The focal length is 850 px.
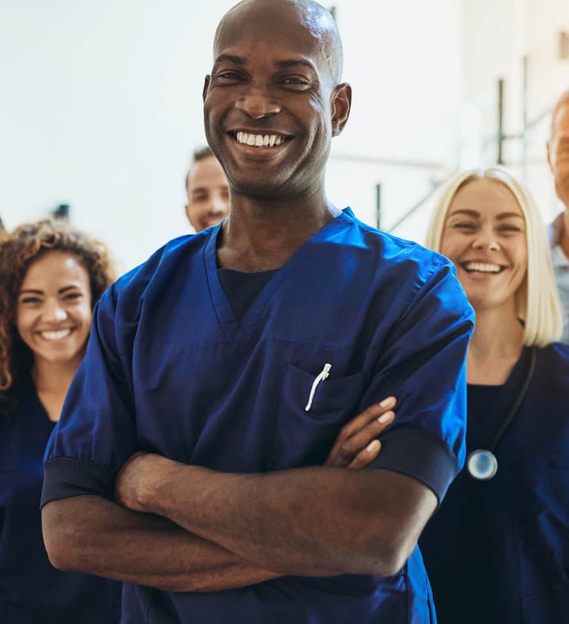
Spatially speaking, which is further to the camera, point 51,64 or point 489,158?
point 489,158

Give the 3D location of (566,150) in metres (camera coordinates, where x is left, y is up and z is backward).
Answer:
(-0.63, 0.36, -1.89)

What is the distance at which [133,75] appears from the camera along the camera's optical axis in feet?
12.0

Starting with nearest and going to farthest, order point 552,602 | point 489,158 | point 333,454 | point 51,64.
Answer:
point 333,454 < point 552,602 < point 51,64 < point 489,158

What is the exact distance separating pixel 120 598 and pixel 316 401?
2.92ft

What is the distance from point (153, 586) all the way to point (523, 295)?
1017mm

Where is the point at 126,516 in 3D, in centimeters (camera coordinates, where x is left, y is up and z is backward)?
(19, -25, -105)

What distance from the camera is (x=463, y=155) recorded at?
4410 millimetres

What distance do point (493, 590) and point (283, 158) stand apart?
35.9 inches

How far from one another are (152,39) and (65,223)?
1953mm

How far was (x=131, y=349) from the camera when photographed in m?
1.13

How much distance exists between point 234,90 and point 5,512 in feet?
3.40

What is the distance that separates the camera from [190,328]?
3.66ft

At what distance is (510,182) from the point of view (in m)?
1.74

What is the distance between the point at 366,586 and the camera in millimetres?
1004

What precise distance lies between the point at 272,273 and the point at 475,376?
67cm

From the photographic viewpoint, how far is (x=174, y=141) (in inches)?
149

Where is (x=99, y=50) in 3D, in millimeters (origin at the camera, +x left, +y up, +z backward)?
(776, 1095, -3570)

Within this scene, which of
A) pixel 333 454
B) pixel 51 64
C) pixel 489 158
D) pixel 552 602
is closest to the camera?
pixel 333 454

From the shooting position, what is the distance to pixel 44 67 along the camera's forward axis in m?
3.39

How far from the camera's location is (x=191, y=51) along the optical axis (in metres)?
3.77

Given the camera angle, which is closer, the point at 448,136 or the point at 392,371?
the point at 392,371

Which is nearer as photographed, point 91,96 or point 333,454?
point 333,454
